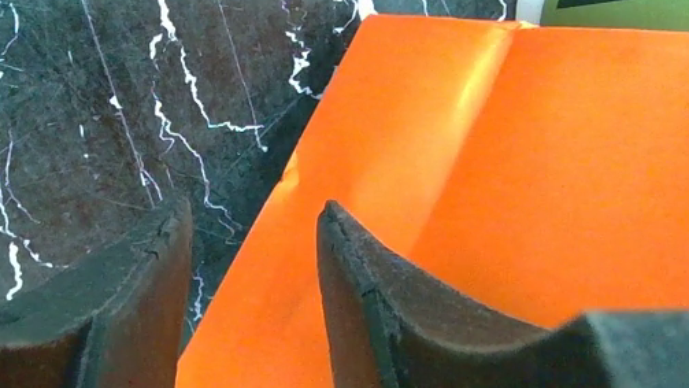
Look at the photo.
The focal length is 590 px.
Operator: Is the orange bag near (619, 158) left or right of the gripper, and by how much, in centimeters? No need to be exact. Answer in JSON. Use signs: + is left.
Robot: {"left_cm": -8}
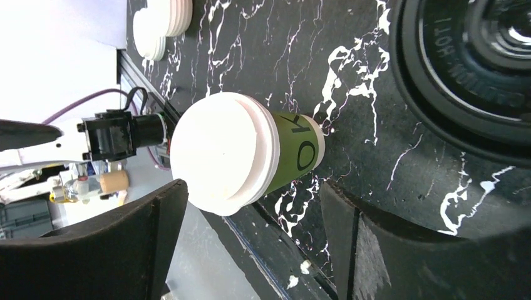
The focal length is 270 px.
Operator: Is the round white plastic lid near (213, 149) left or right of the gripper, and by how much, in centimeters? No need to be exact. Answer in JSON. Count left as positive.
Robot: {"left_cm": 3}
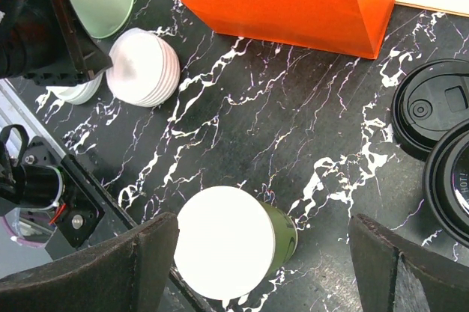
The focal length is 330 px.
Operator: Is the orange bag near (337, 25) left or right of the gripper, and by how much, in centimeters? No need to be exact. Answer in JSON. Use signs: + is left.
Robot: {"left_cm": -6}
